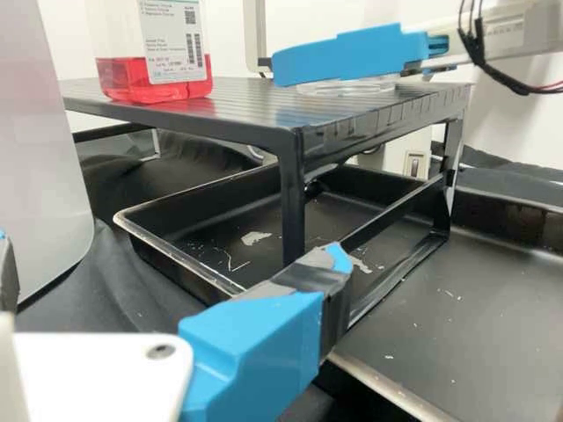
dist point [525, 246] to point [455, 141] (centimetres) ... 12
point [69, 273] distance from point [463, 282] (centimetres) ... 34
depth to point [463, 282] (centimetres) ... 33
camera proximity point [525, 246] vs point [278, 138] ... point [278, 138]
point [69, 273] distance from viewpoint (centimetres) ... 36
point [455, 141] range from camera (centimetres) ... 37
